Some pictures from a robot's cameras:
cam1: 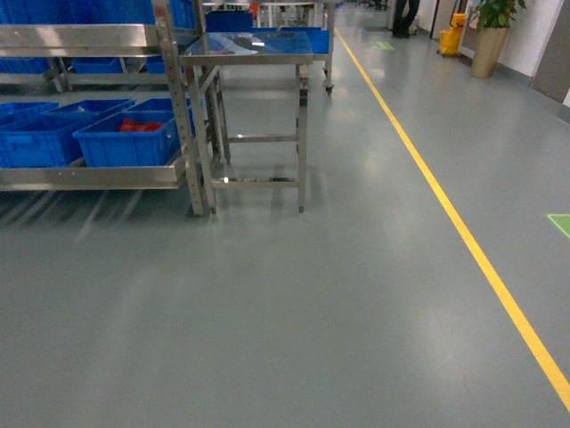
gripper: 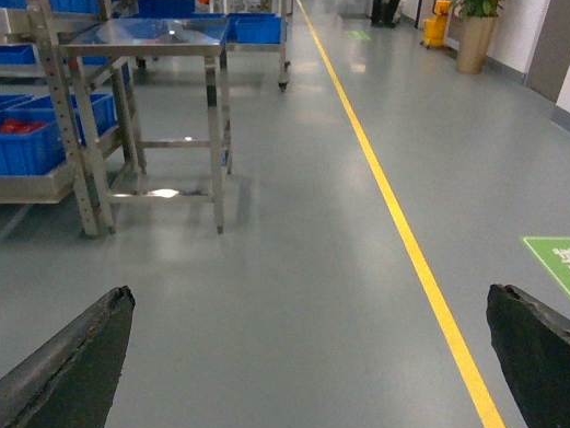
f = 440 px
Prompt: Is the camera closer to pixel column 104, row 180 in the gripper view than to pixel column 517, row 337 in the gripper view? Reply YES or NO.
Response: NO.

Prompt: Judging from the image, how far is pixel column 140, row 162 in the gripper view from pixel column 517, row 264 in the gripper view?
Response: I'd say 1.83 meters.

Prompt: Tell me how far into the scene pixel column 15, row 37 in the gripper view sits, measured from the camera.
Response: I'd estimate 1.30 meters.

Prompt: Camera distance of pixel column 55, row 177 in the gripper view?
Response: About 1.54 meters.

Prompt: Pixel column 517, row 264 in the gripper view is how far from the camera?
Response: About 1.77 meters.

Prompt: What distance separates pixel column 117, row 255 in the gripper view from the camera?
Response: It's 1.74 meters away.

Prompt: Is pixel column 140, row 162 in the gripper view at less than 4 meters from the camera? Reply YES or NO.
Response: YES.

